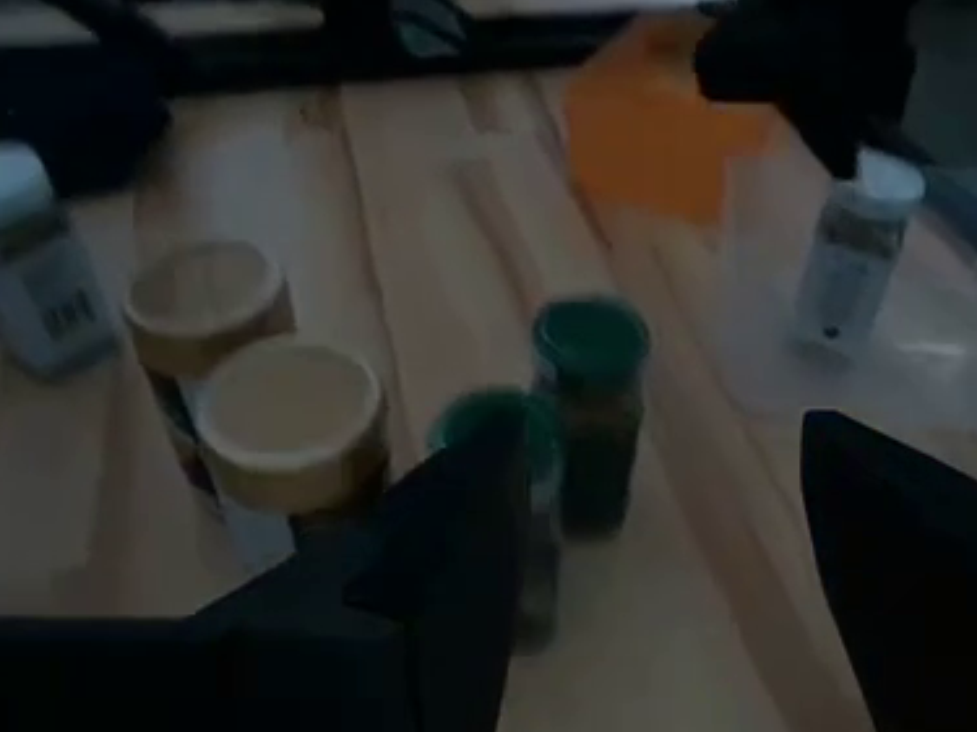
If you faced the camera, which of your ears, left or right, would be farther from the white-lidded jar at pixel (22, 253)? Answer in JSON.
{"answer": "left"}

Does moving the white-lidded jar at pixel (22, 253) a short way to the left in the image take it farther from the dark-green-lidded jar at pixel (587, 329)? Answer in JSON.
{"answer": "yes"}

